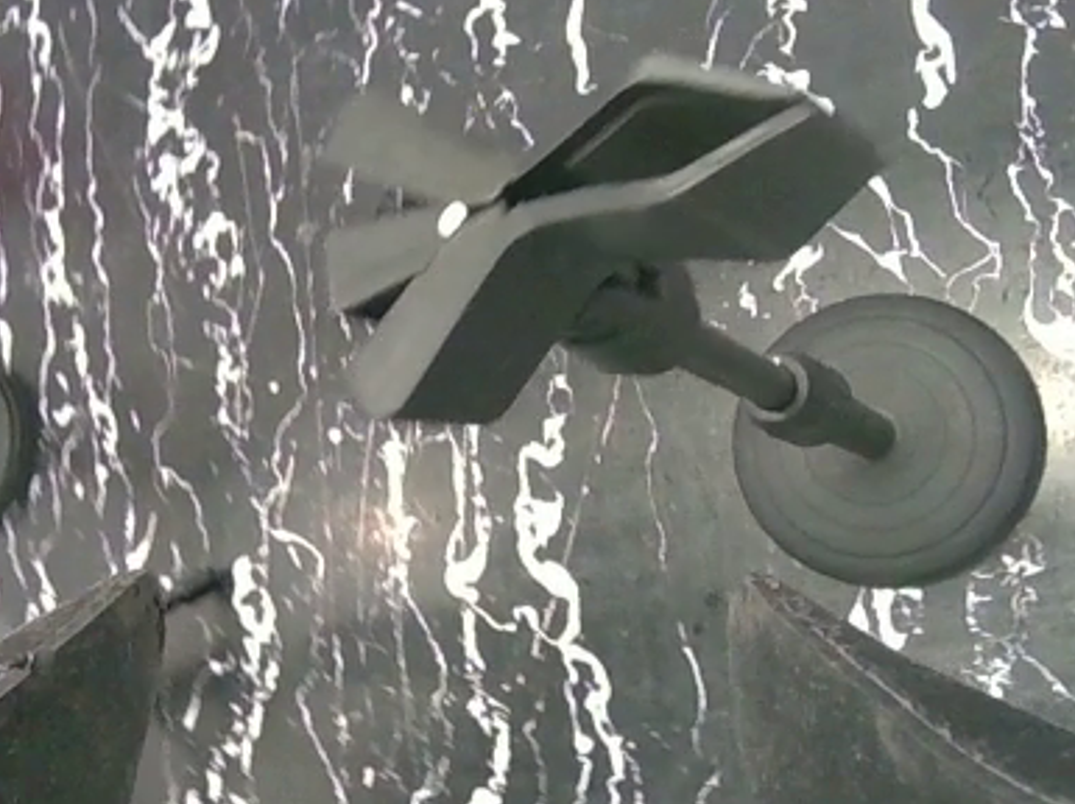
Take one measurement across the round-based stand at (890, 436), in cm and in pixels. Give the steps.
True size ≈ 10.8 cm
Edges: (890, 297), (890, 584)
Apparent size = 584 - 297 = 287 px
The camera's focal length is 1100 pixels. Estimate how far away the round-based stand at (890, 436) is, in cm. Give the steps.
Distance = focal length · true size / apparent size = 1100 · 10.8 / 287 = 41.4 cm
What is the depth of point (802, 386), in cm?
28.3
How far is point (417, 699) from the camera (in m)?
0.512
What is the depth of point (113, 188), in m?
0.652
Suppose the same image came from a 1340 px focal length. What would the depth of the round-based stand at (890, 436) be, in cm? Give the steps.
Distance = focal length · true size / apparent size = 1340 · 10.8 / 287 = 50.4 cm
